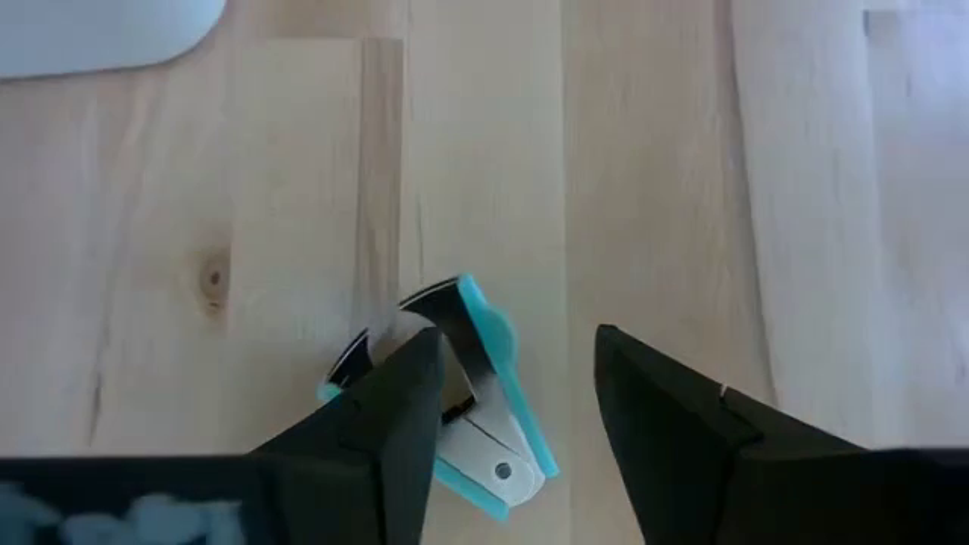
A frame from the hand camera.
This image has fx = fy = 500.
Checking alignment with the teal stapler remover near (483, 351): does the arm go left or right?
Answer:
Left
How far is the teal stapler remover near (483, 351) beyond where the jaws currently end, along the gripper axis? Roughly is fine.
Answer:
12 millimeters
